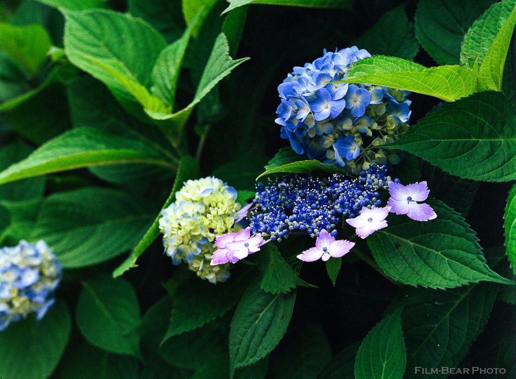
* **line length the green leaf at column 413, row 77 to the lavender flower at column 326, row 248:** 13.1 centimetres
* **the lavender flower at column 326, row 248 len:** 4.0 centimetres
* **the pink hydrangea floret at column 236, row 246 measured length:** 3.8 centimetres
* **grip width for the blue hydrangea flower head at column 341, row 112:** 9.6 centimetres
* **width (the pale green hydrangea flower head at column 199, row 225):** 5.7 centimetres
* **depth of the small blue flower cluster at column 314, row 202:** 39.9 centimetres
